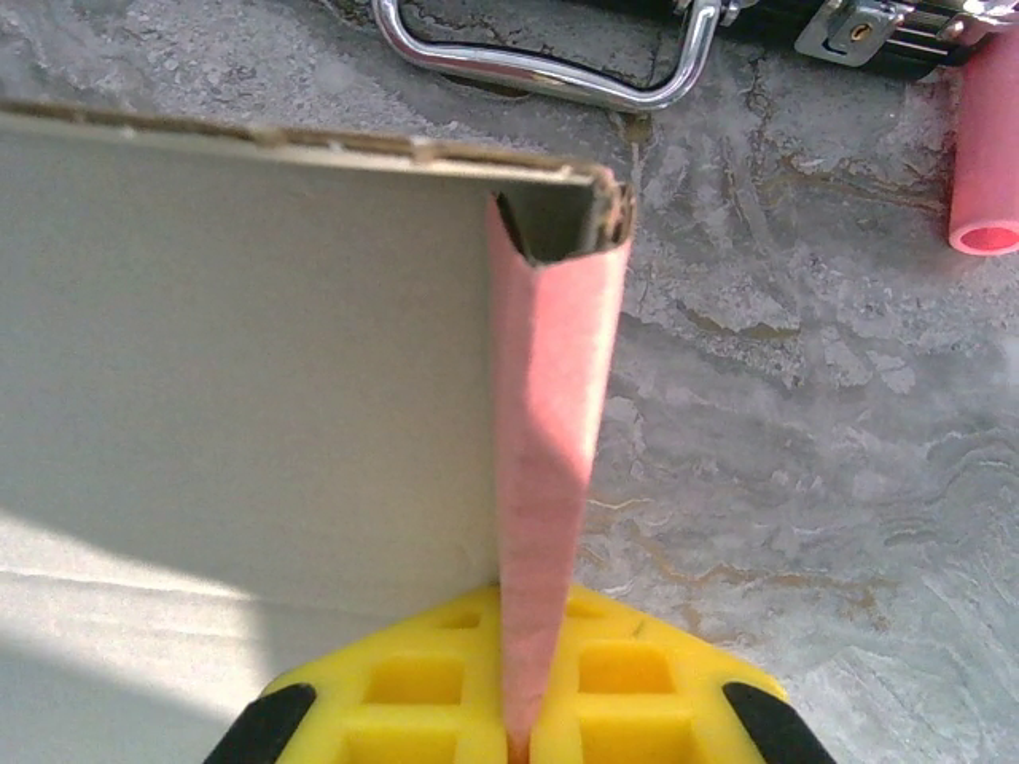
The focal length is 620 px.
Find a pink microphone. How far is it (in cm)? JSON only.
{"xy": [987, 167], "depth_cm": 19.8}
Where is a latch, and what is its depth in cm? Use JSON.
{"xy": [860, 24], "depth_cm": 19.2}
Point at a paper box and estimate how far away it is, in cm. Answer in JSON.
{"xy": [550, 398], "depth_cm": 5.3}
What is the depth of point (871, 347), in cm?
19.4
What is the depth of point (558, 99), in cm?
20.3
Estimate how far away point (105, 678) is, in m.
0.130
